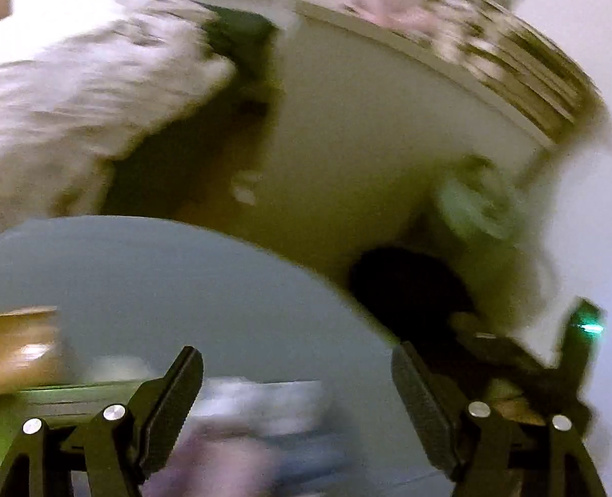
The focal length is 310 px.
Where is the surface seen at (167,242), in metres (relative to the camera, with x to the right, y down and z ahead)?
(-0.118, -0.007, 0.248)

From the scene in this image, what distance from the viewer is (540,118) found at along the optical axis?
0.479 meters

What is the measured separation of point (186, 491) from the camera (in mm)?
110

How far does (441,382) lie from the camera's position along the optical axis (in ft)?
0.277

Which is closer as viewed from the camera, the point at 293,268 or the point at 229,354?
the point at 229,354

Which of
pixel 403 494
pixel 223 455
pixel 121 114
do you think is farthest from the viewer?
pixel 121 114

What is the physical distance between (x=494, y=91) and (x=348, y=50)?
0.945 ft

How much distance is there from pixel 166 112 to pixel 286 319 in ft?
2.170

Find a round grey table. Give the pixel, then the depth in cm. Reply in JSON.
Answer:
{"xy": [183, 281], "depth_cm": 23.0}

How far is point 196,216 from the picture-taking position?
98.3 centimetres

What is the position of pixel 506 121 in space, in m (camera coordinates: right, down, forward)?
(0.408, -0.265, 0.500)

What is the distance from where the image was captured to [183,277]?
0.233 metres

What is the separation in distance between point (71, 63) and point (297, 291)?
119.1cm

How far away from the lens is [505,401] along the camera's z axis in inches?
15.67

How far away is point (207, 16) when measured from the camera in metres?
1.022

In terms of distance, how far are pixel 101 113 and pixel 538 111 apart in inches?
34.89

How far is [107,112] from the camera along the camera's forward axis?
488mm

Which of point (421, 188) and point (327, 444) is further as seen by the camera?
point (421, 188)
